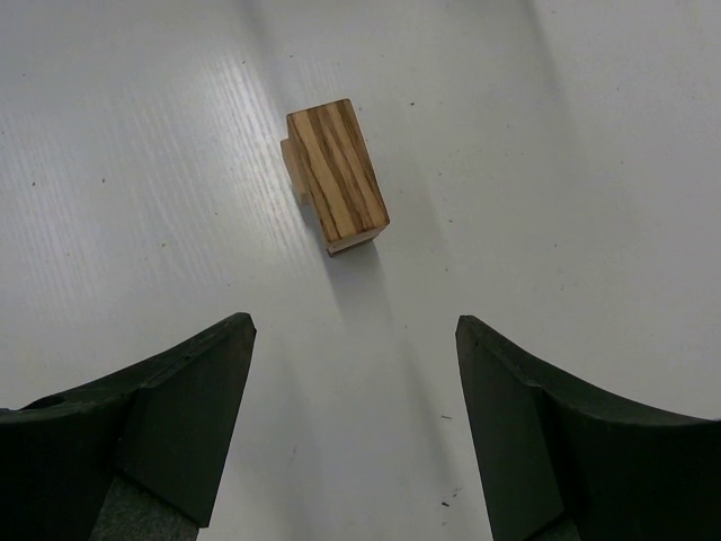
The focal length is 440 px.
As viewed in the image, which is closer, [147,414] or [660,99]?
[147,414]

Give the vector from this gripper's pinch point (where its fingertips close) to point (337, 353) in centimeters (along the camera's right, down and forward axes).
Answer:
(-1.5, 3.4, 12.6)

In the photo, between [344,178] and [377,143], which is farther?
[377,143]

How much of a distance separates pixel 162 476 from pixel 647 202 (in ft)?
1.103

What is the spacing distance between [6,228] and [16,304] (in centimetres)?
4.5

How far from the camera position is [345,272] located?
10.98 inches

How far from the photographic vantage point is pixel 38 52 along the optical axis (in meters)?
0.262

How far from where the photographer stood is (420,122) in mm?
291

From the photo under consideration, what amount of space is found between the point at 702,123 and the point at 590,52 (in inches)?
3.87

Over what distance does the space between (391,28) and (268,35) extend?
0.264 ft

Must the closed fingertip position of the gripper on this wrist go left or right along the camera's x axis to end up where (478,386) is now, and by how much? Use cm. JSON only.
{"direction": "right", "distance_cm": 3.5}

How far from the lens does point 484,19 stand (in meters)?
0.301

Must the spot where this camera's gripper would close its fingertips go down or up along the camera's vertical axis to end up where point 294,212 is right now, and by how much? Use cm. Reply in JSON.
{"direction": "up", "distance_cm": 5.3}

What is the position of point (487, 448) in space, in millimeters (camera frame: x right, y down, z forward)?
(30, 46, 112)

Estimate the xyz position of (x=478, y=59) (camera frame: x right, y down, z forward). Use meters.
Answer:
(0.073, -0.142, 0.299)

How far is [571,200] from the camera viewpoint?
30.2 centimetres

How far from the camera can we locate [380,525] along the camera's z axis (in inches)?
10.74

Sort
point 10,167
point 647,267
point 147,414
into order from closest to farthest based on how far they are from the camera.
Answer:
1. point 147,414
2. point 10,167
3. point 647,267

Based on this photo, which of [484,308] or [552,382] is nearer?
[552,382]

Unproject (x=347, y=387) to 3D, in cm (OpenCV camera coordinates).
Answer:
(-1.4, 7.4, 27.5)

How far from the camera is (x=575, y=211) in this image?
0.302 m

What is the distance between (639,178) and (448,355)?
185 mm

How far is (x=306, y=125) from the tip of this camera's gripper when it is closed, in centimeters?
9.5

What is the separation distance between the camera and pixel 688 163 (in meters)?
0.315

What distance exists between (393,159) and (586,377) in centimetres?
19.4

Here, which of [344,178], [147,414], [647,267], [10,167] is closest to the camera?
[147,414]

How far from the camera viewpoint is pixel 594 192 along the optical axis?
305 millimetres
